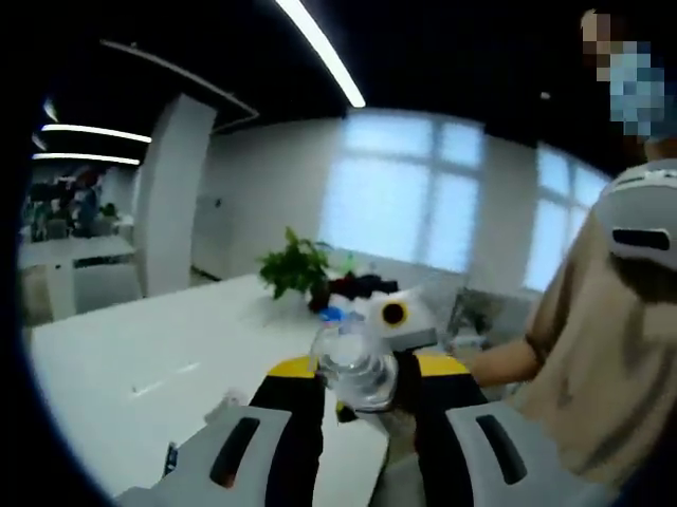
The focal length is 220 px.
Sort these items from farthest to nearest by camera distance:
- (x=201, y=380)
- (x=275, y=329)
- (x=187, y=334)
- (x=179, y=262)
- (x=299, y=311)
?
(x=179, y=262) > (x=299, y=311) > (x=275, y=329) > (x=187, y=334) > (x=201, y=380)

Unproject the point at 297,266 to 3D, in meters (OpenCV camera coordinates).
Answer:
(-0.291, 0.030, 1.018)

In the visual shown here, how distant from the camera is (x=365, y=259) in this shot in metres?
2.39

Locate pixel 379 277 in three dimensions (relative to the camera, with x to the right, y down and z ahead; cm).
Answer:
(14.1, 12.8, 168.1)

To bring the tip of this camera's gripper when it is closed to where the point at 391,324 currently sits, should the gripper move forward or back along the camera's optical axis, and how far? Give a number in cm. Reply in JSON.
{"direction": "forward", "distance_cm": 10.0}

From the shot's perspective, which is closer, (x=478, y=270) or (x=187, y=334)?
(x=187, y=334)

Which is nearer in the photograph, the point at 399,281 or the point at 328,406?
the point at 328,406

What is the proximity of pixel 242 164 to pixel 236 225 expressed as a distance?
0.88 m

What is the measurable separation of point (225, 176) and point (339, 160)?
1.79m

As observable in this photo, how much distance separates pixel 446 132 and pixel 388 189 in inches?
37.26

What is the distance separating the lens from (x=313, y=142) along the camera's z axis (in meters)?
2.41

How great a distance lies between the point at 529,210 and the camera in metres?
1.88

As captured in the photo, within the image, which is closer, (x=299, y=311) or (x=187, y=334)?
(x=187, y=334)

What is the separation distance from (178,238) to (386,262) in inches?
100.83

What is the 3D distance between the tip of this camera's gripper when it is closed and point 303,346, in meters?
0.73

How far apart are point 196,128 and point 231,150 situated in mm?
891

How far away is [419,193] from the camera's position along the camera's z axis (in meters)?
2.20

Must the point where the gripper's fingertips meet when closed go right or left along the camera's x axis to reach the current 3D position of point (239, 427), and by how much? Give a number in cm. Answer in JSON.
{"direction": "left", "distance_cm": 3.7}

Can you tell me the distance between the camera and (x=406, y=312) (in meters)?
0.23

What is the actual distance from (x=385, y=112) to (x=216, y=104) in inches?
93.66

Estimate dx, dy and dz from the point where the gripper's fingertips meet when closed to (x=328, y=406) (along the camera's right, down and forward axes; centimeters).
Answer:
(-8.2, 33.3, 37.3)

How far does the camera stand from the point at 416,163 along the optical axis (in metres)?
2.17

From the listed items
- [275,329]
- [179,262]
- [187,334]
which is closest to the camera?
[187,334]

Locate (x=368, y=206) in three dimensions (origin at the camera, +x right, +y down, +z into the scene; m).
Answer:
(0.087, -0.569, 2.337)

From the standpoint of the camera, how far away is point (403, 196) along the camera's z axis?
7.361 ft

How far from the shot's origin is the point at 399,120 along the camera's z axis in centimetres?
214.8

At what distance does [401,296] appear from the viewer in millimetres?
235
